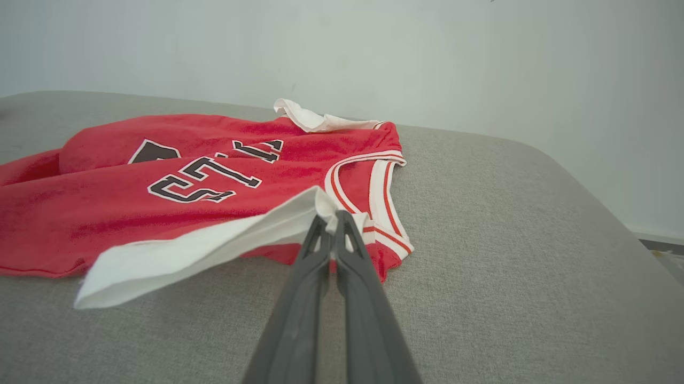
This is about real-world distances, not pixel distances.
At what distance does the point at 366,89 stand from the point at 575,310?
0.545m

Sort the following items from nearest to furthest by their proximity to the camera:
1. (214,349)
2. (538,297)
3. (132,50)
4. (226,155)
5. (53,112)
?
(214,349), (538,297), (226,155), (53,112), (132,50)

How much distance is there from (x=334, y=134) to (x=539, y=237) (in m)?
0.234

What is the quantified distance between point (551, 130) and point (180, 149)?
72.9cm

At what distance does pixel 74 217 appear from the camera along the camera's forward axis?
19.7cm

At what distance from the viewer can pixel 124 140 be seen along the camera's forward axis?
0.247 m

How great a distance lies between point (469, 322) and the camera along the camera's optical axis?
0.176 meters

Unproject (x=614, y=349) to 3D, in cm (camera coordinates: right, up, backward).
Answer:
(18.5, -9.2, -16.5)

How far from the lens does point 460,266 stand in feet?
0.680

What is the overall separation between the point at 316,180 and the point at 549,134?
61.8 centimetres

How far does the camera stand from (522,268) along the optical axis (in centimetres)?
21.1

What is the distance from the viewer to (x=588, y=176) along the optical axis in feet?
2.051

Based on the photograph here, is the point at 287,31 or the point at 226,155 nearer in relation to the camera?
the point at 226,155

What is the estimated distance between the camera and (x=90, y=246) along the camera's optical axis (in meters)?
0.190

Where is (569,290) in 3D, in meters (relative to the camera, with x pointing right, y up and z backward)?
(0.179, -0.062, -0.198)

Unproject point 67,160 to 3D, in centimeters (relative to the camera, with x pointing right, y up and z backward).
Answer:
(-25.1, 4.8, -22.5)

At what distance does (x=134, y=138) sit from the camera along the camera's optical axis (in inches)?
9.97

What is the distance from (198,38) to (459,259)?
69.1 cm

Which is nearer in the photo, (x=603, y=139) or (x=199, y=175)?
(x=199, y=175)

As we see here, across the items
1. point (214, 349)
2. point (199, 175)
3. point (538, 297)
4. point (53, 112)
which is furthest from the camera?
point (53, 112)

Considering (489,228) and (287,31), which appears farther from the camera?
(287,31)

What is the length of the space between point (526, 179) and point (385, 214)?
0.223m

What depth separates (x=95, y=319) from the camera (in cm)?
15.8
